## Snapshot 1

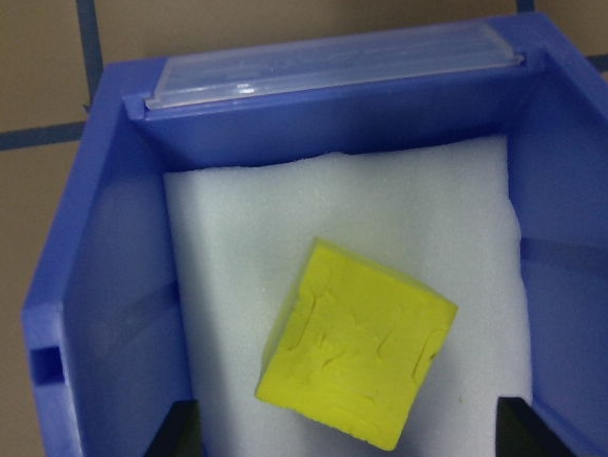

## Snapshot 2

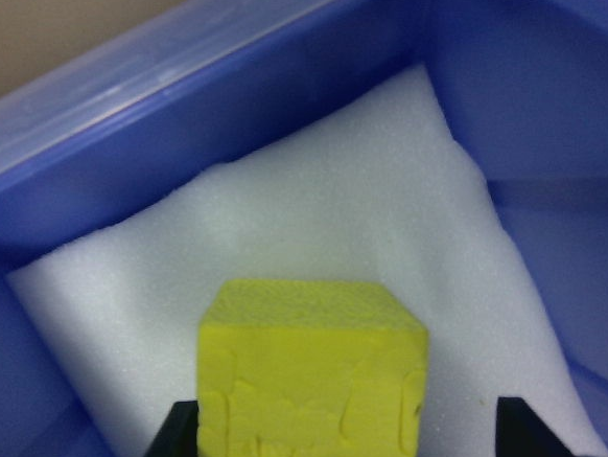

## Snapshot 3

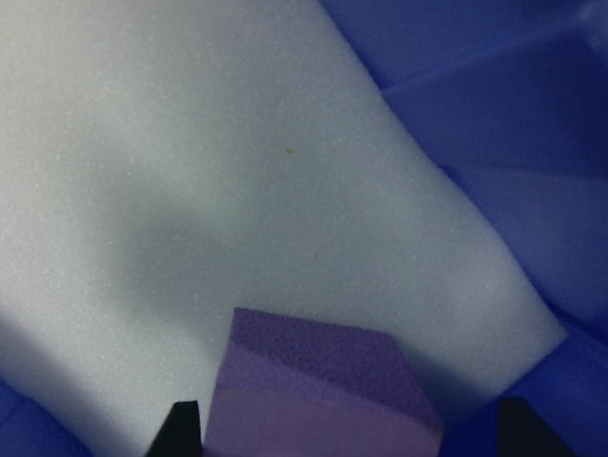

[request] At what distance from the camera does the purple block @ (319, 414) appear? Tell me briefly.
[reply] Depth: 4.8 in.
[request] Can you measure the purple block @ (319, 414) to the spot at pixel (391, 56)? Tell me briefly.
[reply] Roughly 3.9 in.
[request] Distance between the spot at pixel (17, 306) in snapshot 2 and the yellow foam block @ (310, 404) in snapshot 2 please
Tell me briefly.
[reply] About 4.8 in.
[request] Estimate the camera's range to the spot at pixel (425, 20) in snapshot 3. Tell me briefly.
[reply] I'd estimate 4.1 in.
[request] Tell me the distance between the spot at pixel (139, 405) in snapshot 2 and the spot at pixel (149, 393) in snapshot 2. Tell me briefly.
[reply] About 0.2 in.
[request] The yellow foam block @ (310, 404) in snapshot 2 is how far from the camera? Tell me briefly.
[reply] 4.6 in or so.
